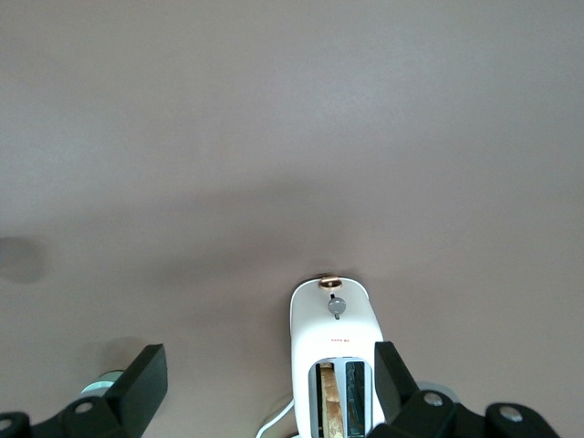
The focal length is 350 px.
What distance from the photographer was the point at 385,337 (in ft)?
2.12

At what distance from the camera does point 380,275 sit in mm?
616

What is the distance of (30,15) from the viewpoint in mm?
527

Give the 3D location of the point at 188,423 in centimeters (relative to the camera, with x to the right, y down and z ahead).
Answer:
(-21.3, 41.0, 70.5)

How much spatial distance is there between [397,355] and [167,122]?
21.01 inches

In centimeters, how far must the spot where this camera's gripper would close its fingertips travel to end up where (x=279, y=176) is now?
43.4

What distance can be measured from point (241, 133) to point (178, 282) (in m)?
0.28

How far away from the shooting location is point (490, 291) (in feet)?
2.03

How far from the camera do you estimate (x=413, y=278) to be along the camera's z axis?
61.6cm

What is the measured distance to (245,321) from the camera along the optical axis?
0.65 metres

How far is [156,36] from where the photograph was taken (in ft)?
1.74

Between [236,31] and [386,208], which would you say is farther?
[386,208]

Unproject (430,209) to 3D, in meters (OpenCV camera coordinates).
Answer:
(0.225, -0.018, 0.584)

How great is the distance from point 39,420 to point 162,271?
0.43m

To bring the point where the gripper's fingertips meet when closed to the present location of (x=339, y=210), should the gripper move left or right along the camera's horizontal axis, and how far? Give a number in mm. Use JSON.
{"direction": "right", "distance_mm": 87}

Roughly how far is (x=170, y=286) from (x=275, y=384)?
0.28 metres

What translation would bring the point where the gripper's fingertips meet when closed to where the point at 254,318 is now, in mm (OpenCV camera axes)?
(-62, 120, 480)

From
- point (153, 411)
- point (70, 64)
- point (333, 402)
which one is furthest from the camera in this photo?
point (70, 64)

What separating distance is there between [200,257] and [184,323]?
0.440 feet

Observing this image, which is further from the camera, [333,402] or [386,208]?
[386,208]

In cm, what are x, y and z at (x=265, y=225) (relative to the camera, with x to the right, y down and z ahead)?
(-4.8, 0.9, 59.9)

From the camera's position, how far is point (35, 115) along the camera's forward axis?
0.56 metres

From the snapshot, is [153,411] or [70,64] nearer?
[153,411]

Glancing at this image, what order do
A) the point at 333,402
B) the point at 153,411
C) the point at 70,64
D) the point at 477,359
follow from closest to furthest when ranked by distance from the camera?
the point at 153,411, the point at 333,402, the point at 70,64, the point at 477,359

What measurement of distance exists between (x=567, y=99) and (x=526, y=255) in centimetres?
25.4

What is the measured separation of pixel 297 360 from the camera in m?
0.49

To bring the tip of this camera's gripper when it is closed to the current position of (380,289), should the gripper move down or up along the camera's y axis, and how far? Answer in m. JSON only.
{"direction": "down", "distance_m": 0.063}
